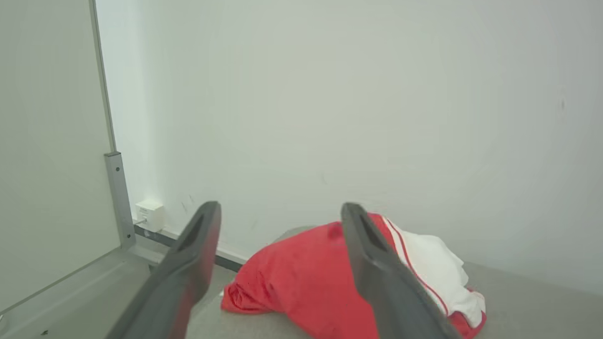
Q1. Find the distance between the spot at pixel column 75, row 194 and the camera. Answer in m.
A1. 0.747 meters

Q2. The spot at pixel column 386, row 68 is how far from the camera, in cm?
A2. 65.5 centimeters

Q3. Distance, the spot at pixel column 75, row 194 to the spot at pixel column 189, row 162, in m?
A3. 0.326 meters

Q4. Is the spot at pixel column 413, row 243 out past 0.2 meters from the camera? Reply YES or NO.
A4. YES

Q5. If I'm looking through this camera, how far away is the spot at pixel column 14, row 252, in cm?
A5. 60.3 centimeters

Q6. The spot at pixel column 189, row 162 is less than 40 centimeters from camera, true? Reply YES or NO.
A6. NO

